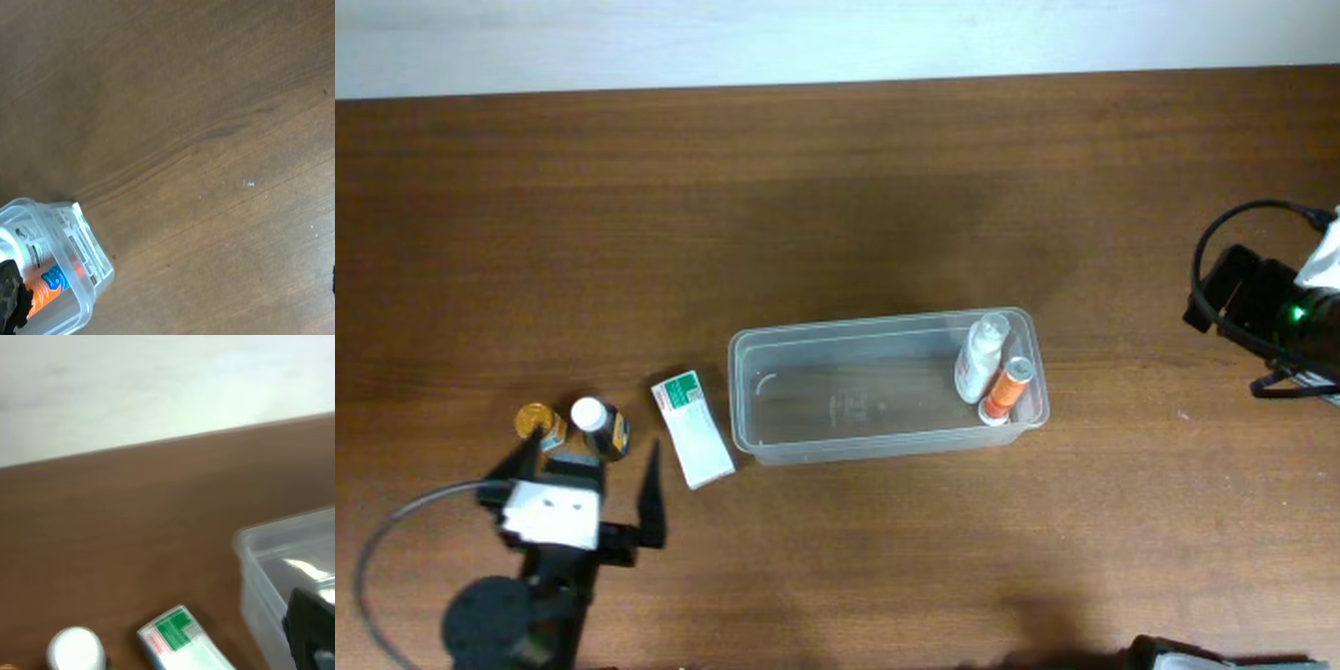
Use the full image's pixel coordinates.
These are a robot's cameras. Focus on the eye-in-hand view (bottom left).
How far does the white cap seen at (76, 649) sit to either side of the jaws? 3.8 cm left
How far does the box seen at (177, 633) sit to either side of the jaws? 3.6 cm right
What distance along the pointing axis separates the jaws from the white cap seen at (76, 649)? 6.6 cm
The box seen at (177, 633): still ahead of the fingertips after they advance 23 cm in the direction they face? no
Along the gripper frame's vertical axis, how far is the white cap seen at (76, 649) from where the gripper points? 10.3 cm down
